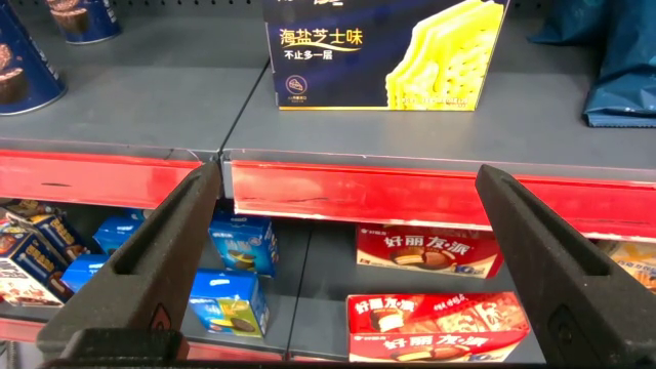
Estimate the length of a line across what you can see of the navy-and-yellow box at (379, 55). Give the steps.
Physical size ≈ 18.6 cm
Opposite edges: (271, 55), (491, 55)
Size in pixels = 491 − 271 = 220 px
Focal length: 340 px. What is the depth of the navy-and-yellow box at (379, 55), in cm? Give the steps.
Distance = focal length × physical size / size in pixels = 340 × 18.6 / 220 = 28.7 cm
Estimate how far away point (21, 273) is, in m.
0.55
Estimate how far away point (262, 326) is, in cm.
56.1
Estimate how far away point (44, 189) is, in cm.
27.4
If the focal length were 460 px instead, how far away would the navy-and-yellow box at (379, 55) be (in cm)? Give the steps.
Distance = focal length × physical size / size in pixels = 460 × 18.6 / 220 = 38.9 cm
